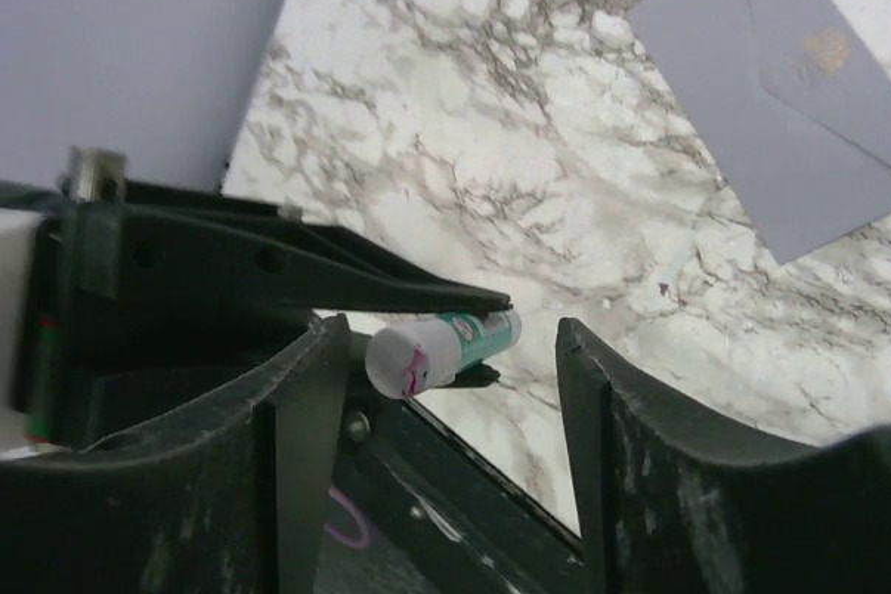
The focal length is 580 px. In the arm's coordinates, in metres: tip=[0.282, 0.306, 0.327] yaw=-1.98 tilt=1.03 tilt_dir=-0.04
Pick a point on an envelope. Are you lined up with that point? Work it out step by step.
Envelope: at (819, 144)
Going straight down, the gripper lands at: (698, 299)
Offset right in the picture ≈ 0.080 m
Offset up in the picture ≈ 0.101 m
Picture right, in the arm's axes = (cos(yaw), sin(yaw)) = (cos(-1.98), sin(-1.98)) = (-0.398, -0.917)
Picture up, in the arm's axes = (-sin(yaw), cos(yaw)) = (0.917, -0.398)
Move = offset right · picture right + offset up · picture up = 0.080 · (-0.398, -0.917) + 0.101 · (0.917, -0.398) = (0.061, -0.114) m
Target = tip + move = (0.282, 0.306) + (0.061, -0.114) = (0.343, 0.192) m
Length of the move = √(0.061² + (-0.114)²) = 0.129 m
Lined up (within 0.02 m)? 0.129 ≥ 0.02, so no
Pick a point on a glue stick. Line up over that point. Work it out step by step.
Glue stick: at (411, 358)
Going straight down, the gripper lands at: (698, 299)
Offset right in the picture ≈ -0.013 m
Offset up in the picture ≈ -0.008 m
Picture right, in the arm's axes = (cos(yaw), sin(yaw)) = (cos(-1.98), sin(-1.98)) = (-0.398, -0.917)
Picture up, in the arm's axes = (-sin(yaw), cos(yaw)) = (0.917, -0.398)
Move = offset right · picture right + offset up · picture up = -0.013 · (-0.398, -0.917) + (-0.008) · (0.917, -0.398) = (-0.002, 0.015) m
Target = tip + move = (0.282, 0.306) + (-0.002, 0.015) = (0.280, 0.321) m
Length of the move = √((-0.002)² + 0.015²) = 0.015 m
Lined up already (within 0.02 m)? 0.015 < 0.02, so yes
